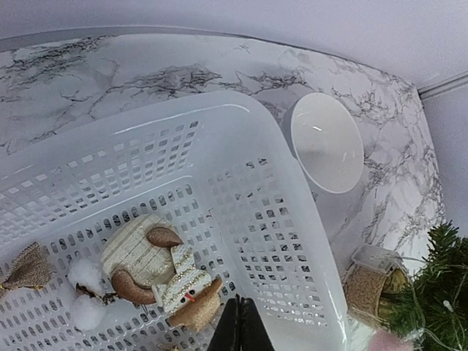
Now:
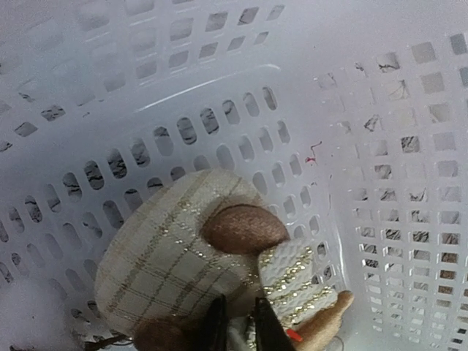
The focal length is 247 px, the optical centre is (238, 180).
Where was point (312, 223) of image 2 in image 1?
[213, 247]
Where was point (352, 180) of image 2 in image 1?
[226, 224]
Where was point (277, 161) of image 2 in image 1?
[192, 217]
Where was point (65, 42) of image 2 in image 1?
[115, 179]
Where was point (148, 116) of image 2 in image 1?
[137, 198]
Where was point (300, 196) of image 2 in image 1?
[204, 233]
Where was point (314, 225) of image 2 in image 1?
[214, 248]
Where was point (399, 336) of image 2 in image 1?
[281, 317]
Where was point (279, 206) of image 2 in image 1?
[193, 237]
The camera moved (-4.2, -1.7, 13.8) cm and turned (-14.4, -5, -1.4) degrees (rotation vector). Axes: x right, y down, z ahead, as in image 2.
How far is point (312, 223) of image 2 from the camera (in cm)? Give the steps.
In image 1: (213, 247)
Lens distortion: small
Corrected for the turn = (213, 247) rotated by (14.4, 5, 1.4) degrees = (234, 183)
Shift in x = 234 - 312 = -78 px
Pixels from centre = 234 - 238 = -4 px
Depth = (focal length * move right - pixels from centre * move ahead) / shift = (247 * (-4.2) - (-4) * 13.8) / (-78) = (-1037.4 - (-55.2)) / (-78) = -982.2 / (-78) = 12.6 cm
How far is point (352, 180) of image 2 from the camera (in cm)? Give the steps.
In image 1: (226, 224)
Lens distortion: too large to triangulate
Depth by eye ~ 10.3 cm
